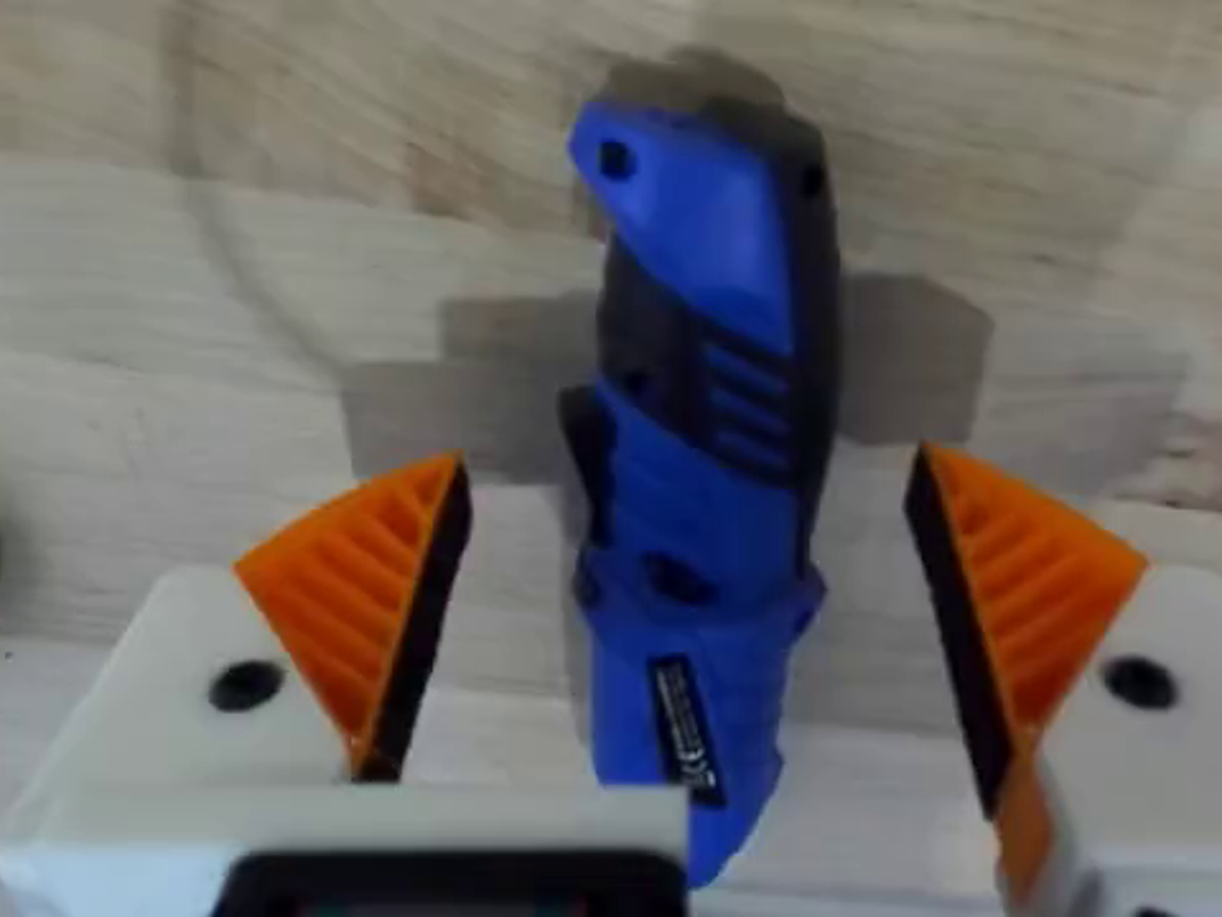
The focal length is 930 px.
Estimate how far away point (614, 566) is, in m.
0.19
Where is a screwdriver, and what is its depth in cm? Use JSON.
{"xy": [709, 281], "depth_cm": 15.9}
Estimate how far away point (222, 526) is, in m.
0.23
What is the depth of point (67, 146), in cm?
18.2
